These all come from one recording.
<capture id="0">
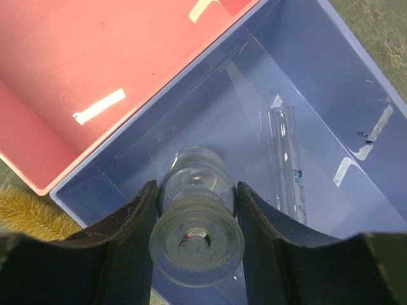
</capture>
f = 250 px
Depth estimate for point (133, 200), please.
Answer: 111mm.
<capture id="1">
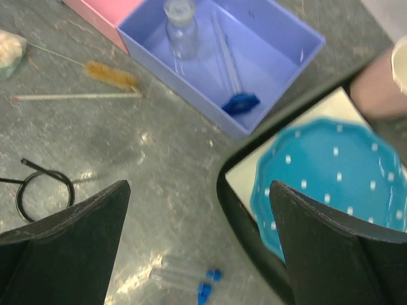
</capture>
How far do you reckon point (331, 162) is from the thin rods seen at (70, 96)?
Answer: 390mm.
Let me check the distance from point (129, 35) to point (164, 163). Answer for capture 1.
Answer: 192mm.
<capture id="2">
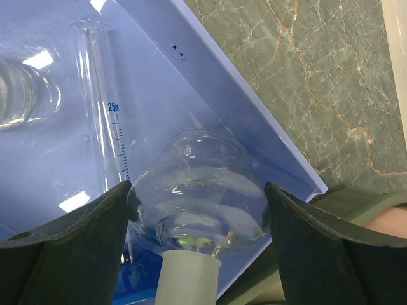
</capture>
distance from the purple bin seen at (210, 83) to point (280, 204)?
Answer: 79mm.
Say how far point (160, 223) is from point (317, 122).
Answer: 174mm.
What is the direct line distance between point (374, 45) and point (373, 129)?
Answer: 78mm.
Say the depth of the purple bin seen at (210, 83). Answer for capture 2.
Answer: 147mm.
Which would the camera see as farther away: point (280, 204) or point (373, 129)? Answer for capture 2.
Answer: Point (373, 129).
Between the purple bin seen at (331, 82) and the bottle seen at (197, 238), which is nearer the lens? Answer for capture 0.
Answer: The bottle.
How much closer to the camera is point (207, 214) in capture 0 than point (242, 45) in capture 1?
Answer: 299mm.
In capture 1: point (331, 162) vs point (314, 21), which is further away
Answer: Point (314, 21).
